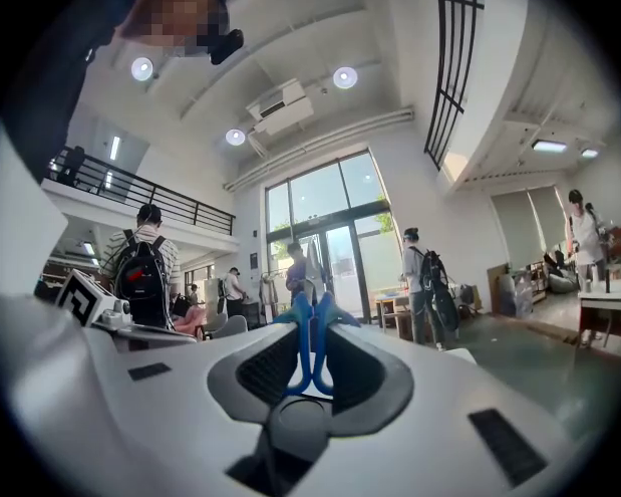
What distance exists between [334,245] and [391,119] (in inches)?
145.49

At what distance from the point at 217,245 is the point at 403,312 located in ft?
14.847

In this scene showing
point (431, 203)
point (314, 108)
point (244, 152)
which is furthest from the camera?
point (244, 152)

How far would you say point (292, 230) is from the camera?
421.9 cm

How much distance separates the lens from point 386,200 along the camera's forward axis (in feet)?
10.729

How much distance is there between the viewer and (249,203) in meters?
4.701

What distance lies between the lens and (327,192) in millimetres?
4043

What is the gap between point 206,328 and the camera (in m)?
1.683

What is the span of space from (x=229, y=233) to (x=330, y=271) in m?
3.505

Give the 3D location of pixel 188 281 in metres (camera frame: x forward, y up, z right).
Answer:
(5.277, -1.368, -5.105)

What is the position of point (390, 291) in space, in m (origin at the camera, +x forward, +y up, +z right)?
(3.031, -0.960, 1.773)

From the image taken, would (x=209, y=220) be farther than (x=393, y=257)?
Yes

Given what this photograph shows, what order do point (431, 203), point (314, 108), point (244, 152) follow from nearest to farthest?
point (431, 203), point (314, 108), point (244, 152)

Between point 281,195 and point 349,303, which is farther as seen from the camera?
point 281,195

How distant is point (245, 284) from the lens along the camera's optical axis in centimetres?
418.3

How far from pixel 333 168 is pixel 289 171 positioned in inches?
52.88

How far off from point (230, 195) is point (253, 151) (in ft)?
5.763

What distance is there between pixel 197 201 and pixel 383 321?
17.204ft

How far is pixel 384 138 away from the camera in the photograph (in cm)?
326.6

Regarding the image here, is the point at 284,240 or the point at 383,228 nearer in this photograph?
the point at 383,228

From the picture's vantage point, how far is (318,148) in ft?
12.720

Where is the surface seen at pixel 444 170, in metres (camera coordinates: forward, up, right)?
(2.092, 1.507, 2.551)

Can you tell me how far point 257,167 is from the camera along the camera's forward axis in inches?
167.05
